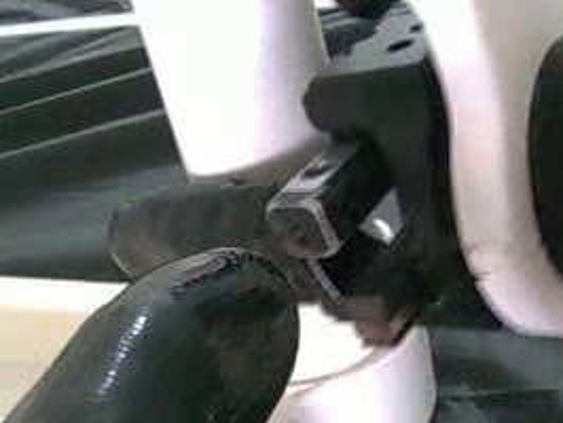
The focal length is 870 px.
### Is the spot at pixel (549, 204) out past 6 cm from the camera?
yes

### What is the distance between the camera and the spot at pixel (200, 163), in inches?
around 8.6 in

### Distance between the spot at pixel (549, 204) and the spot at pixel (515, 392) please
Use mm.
around 161 mm

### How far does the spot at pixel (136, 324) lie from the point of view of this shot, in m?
around 0.078 m

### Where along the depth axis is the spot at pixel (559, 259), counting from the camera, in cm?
around 13.7 cm

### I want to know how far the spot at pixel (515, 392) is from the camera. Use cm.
around 27.6 cm

